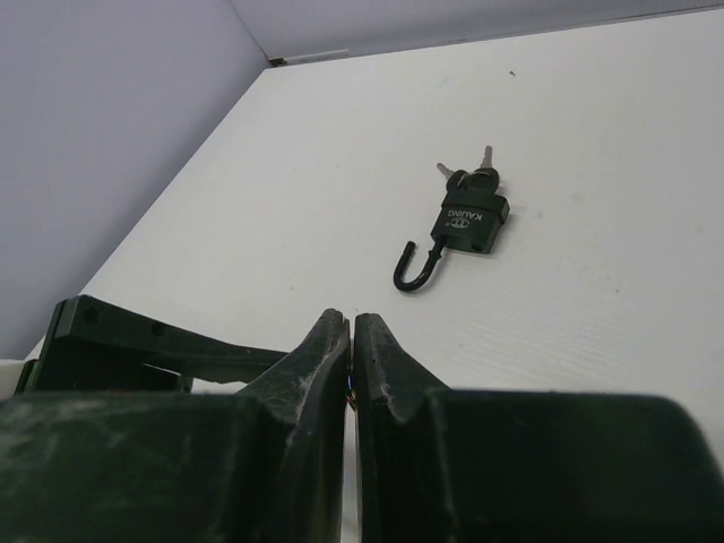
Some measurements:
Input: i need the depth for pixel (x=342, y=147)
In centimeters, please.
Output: 58 centimeters.
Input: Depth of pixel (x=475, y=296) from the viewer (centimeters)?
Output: 36 centimeters.
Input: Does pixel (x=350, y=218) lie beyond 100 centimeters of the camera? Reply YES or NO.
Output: NO.
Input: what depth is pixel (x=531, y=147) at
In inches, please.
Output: 17 inches.
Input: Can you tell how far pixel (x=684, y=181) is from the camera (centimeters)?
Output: 33 centimeters.
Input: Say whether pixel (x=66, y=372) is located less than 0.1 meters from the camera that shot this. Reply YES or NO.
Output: NO.
